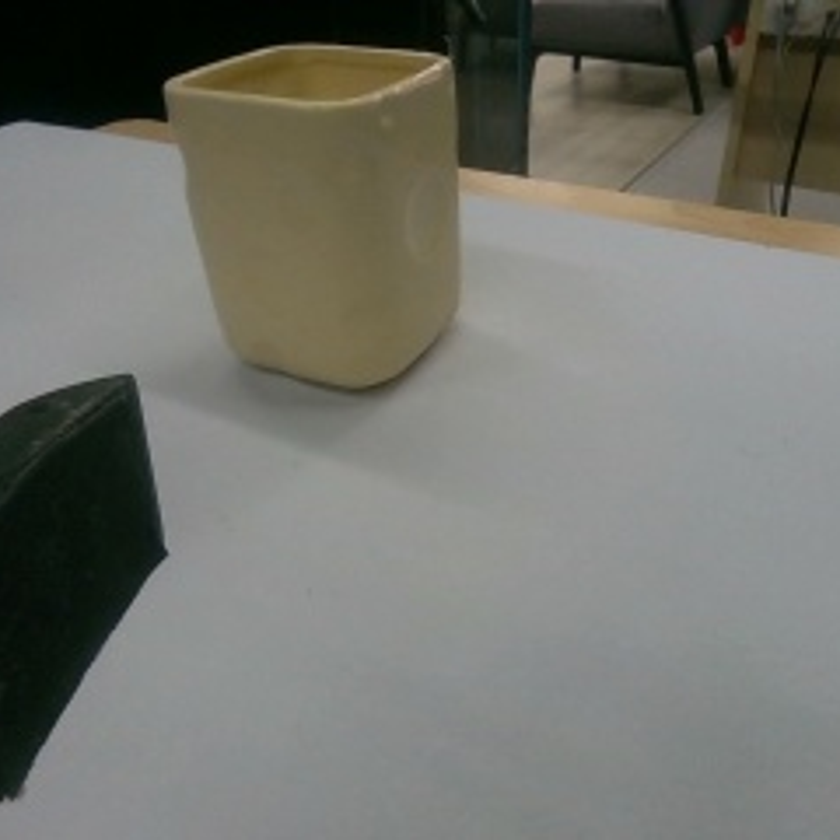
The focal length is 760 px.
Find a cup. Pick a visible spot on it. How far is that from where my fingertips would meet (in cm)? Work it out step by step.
Where the fingertips would meet: pixel (538, 463), depth ≈ 11.2 cm
Cup: pixel (327, 211), depth ≈ 25.2 cm
Ahead = object depth − fingertip depth = 25.2 − 11.2 = 14.0 cm
Right of the fingertips ≈ -5.9 cm
Down from the fingertips ≈ -7.5 cm
Total distance = √(ahead² + right² + down²) = √(14.0² + (-5.9)² + (-7.5)²) = 16.9 cm
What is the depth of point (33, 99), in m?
1.324
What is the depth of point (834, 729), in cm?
18.3
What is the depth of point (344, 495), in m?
0.256
